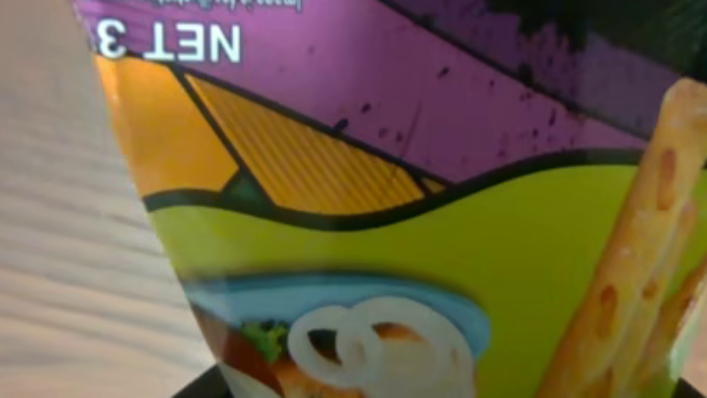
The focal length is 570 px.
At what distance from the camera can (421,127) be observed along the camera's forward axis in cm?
5.3

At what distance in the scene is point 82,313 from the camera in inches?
6.61

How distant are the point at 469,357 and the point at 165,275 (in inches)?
4.70

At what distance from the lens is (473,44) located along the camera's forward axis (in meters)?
0.050

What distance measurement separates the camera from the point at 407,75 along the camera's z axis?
0.052 m

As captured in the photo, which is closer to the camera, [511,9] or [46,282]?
[511,9]

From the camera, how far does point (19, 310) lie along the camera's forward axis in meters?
0.169

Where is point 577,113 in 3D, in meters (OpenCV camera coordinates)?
(0.021, -0.008, 0.050)

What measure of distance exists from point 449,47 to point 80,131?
0.398 ft

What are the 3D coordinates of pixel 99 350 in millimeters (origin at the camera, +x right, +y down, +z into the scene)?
(-70, 42, 173)

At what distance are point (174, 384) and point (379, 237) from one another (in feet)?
0.459

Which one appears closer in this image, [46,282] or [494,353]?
[494,353]

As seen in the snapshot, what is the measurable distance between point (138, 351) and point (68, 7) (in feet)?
0.308

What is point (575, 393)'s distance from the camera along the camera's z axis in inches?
2.28

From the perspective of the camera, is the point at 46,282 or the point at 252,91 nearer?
the point at 252,91

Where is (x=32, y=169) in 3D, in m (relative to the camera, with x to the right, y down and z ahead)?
(-0.078, -0.008, 0.151)

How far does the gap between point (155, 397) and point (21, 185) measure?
7.1 centimetres

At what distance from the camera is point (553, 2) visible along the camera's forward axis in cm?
4.7

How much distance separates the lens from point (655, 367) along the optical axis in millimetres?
57

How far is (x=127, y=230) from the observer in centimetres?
15.6
